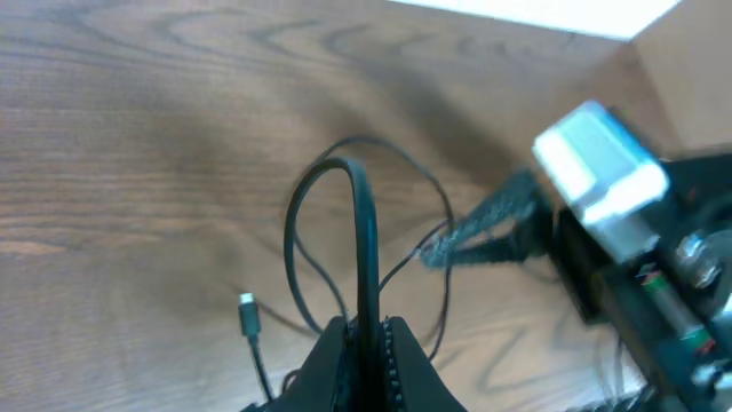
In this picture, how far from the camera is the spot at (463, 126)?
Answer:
56.2 centimeters
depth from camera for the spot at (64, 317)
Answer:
30.3 centimeters
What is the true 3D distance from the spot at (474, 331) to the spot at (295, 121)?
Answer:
33.4 centimeters
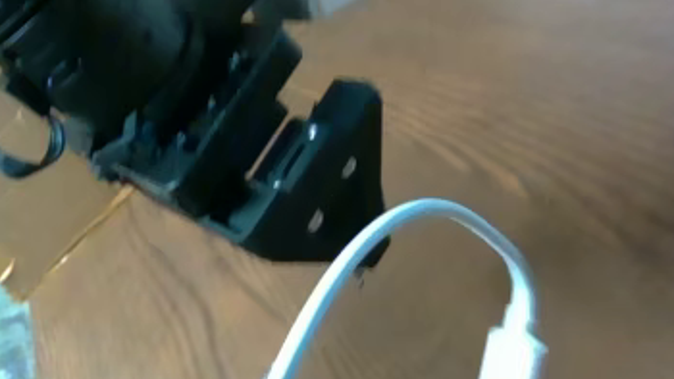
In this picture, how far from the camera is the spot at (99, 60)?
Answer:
18.1 centimeters
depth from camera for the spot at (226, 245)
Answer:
61.6 centimeters
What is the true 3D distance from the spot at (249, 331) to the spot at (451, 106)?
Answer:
26.0 centimeters
